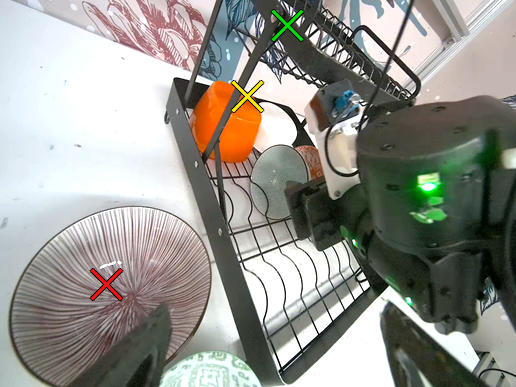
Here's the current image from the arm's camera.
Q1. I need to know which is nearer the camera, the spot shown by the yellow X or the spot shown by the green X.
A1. spot shown by the green X

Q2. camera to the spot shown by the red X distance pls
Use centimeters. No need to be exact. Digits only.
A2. 19

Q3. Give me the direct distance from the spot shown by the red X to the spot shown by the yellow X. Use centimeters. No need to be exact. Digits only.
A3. 31

